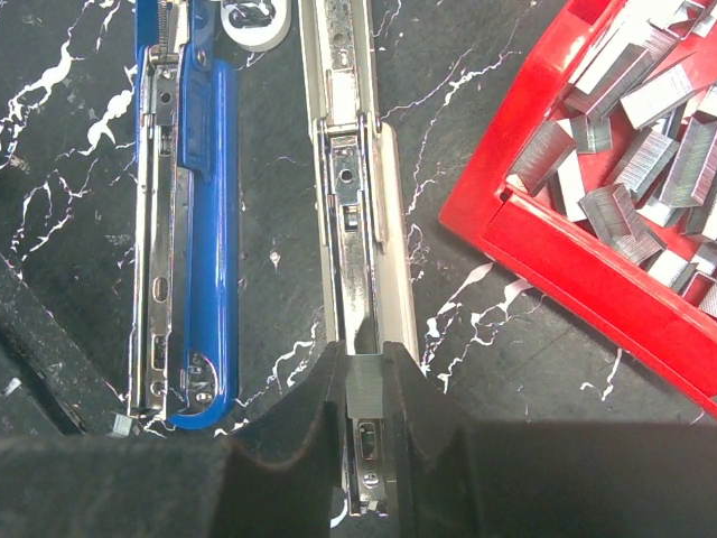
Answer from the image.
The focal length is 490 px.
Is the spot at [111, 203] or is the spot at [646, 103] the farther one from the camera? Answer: the spot at [111, 203]
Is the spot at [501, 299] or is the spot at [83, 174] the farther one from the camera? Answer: the spot at [83, 174]
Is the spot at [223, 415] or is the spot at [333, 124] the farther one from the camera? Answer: the spot at [223, 415]
